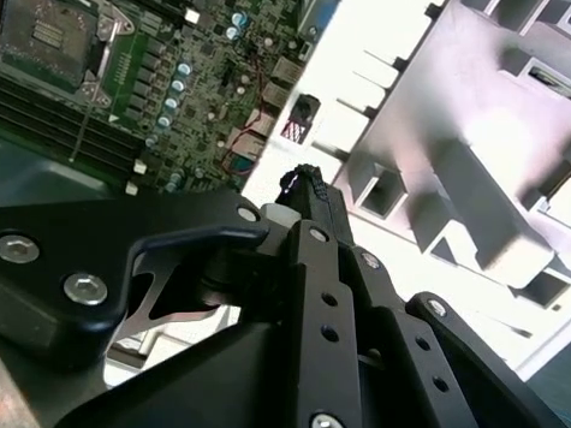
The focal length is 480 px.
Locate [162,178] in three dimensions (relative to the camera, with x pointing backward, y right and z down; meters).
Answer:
(-0.370, -0.095, -0.027)

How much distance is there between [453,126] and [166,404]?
34.1 centimetres

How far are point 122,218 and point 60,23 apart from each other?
0.920 feet

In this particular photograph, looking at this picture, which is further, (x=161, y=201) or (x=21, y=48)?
(x=21, y=48)

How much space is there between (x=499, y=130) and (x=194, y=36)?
0.232 m

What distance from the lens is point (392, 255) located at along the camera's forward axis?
1.394 feet

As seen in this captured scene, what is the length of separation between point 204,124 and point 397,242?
0.194 meters

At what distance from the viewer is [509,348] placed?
0.478m

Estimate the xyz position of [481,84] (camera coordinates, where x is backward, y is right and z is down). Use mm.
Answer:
(-345, 140, -92)

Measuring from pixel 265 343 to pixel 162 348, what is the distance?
186 mm

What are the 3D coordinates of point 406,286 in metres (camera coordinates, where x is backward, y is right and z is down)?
(-0.443, 0.113, 0.068)

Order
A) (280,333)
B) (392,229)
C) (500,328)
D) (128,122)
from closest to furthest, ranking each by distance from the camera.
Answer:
(280,333), (128,122), (392,229), (500,328)

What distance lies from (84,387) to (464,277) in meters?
0.414

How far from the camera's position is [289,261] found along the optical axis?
0.109m

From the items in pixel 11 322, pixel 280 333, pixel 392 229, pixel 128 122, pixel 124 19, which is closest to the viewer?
pixel 11 322

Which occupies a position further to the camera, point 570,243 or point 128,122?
point 570,243

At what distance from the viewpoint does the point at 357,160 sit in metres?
0.377

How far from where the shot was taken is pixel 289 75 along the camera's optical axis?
12.37 inches

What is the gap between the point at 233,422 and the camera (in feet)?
0.221

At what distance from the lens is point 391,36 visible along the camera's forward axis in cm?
33.5

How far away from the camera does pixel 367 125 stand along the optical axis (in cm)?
36.7

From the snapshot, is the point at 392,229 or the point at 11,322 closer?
the point at 11,322

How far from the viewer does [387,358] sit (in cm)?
9.5
